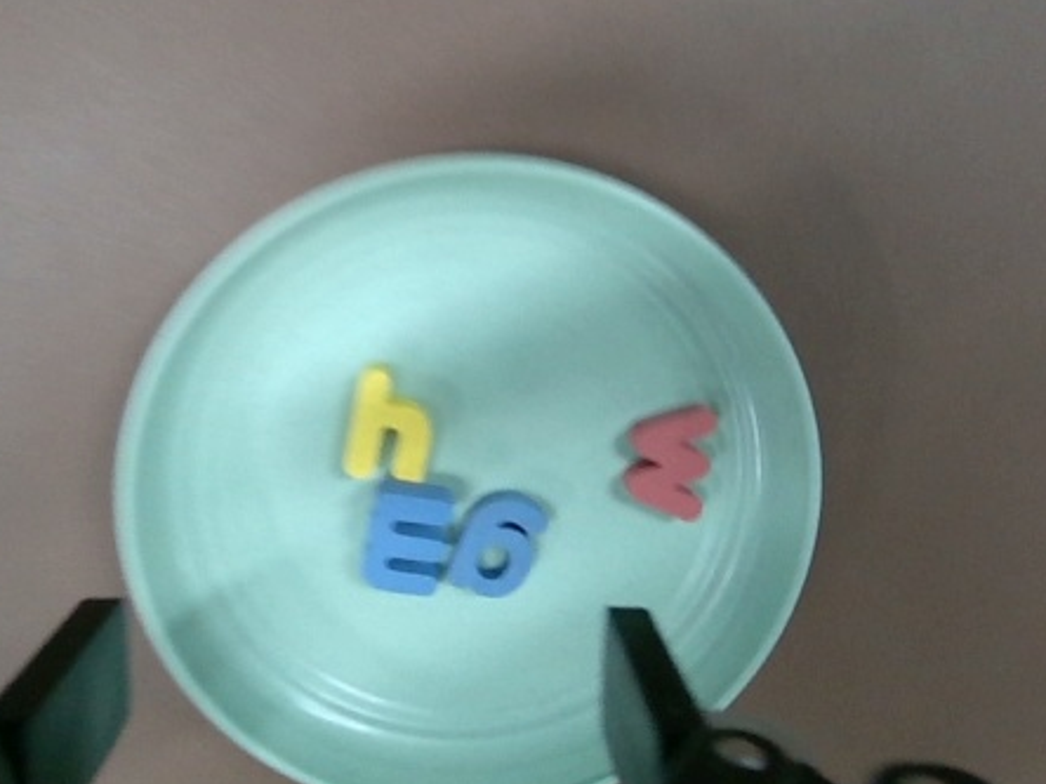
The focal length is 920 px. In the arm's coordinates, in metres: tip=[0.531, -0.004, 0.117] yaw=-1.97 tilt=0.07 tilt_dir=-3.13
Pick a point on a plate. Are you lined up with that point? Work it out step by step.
Plate: at (253, 683)
Where the gripper would land: (378, 469)
Gap right in the picture ~ -0.041 m
Gap up in the picture ~ -0.068 m
Picture right, in the arm's axes = (cos(yaw), sin(yaw)) = (cos(-1.97), sin(-1.97)) = (-0.389, -0.921)
Picture up, in the arm's axes = (-sin(yaw), cos(yaw)) = (0.921, -0.389)
Move = gap right * picture right + gap up * picture up = -0.041 * (-0.389, -0.921) + (-0.068) * (0.921, -0.389) = (-0.047, 0.064) m
Goal = tip + move = (0.531, -0.004) + (-0.047, 0.064) = (0.484, 0.060) m
Length of the move = sqrt((-0.047)**2 + 0.064**2) = 0.079 m
Lined up (within 0.02 m)? 0.079 >= 0.02, so no
